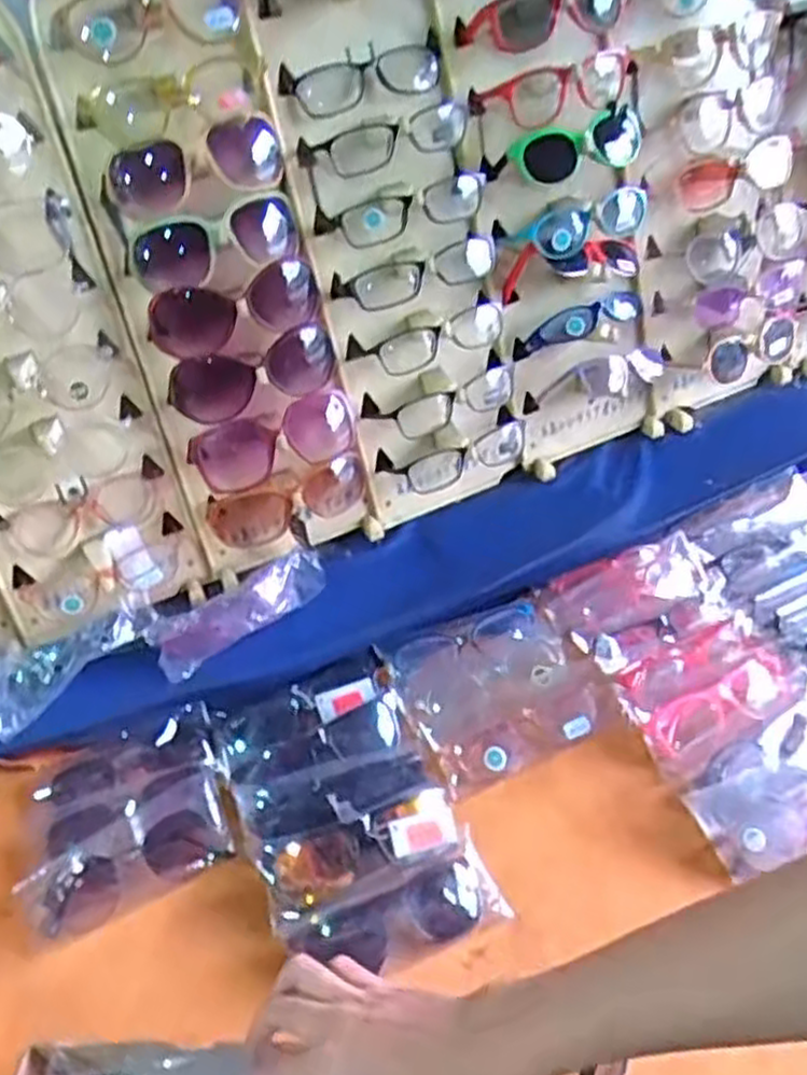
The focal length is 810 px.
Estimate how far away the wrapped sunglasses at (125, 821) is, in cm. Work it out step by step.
Edges: (14, 890), (219, 787)
True span: about 17.8 cm
Span in the image = sqrt((219 - 14)^2 + (890 - 787)^2) = 229 px
Distance = focal length * true span / span in the image = 810 * 17.8 / 229 = 63.0 cm
